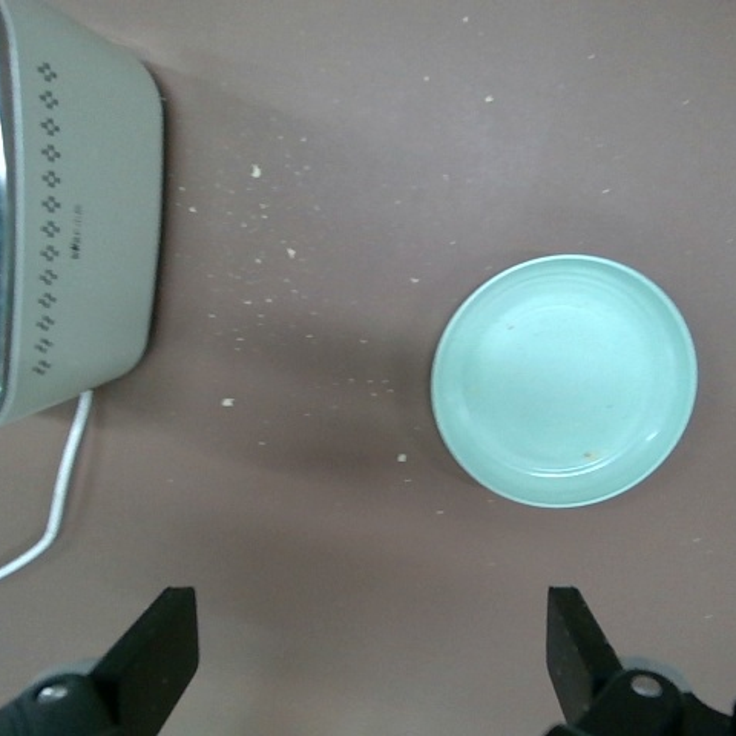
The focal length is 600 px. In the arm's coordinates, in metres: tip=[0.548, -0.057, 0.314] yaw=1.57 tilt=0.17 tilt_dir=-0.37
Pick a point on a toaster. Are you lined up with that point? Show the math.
Toaster: pixel (31, 216)
Where the gripper would land: (423, 352)
Error right in the picture ≈ -0.193 m
Error up in the picture ≈ 0.109 m
Picture right, in the arm's axes = (cos(yaw), sin(yaw)) = (cos(1.57), sin(1.57)) = (0.001, 1.000)
Picture up, in the arm's axes = (-sin(yaw), cos(yaw)) = (-1.000, 0.001)
Move = error right · picture right + error up · picture up = -0.193 · (0.001, 1.000) + 0.109 · (-1.000, 0.001) = (-0.109, -0.193) m
New position = tip + move = (0.548, -0.057) + (-0.109, -0.193) = (0.439, -0.250) m
Distance to move = √((-0.109)² + (-0.193)²) = 0.222 m
Lined up (within 0.02 m)? 0.222 ≥ 0.02, so no
